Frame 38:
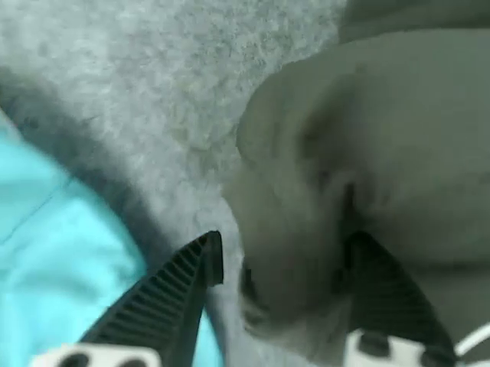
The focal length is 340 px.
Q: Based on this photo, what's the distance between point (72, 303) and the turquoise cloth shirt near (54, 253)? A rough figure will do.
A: 2 cm
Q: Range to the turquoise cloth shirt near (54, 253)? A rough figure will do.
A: 13 cm
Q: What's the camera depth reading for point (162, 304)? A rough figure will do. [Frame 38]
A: 9 cm
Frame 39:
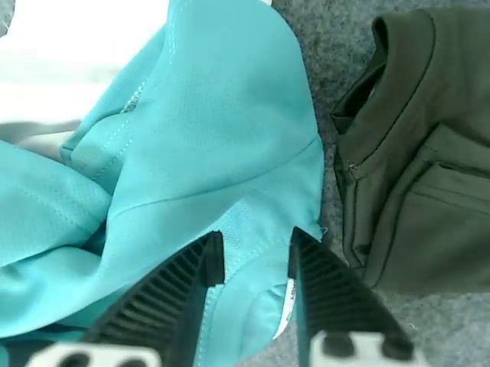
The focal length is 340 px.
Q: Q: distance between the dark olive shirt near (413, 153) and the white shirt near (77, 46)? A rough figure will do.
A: 17 cm
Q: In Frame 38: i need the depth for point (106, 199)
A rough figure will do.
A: 16 cm
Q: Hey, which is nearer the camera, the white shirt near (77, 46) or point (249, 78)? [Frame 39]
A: point (249, 78)
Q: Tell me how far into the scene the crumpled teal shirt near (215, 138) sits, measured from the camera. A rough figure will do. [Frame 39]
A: 12 cm
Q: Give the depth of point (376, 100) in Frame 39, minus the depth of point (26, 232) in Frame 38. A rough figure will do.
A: 2 cm
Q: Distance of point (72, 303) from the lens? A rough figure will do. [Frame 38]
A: 13 cm
